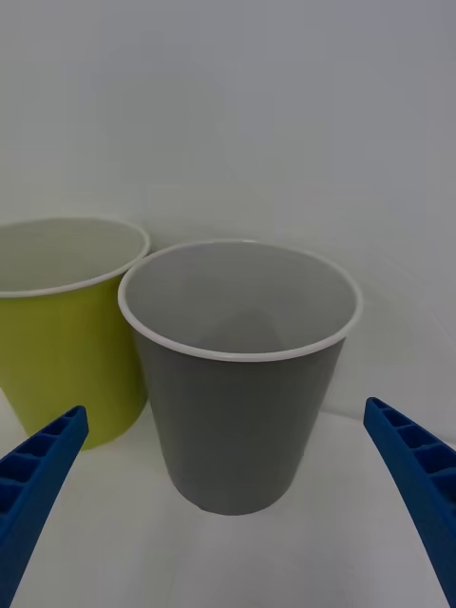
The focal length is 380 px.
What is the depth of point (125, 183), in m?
0.43
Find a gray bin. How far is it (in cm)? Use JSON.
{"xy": [237, 366], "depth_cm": 24.8}
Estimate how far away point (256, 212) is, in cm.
39.8
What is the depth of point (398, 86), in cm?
30.9
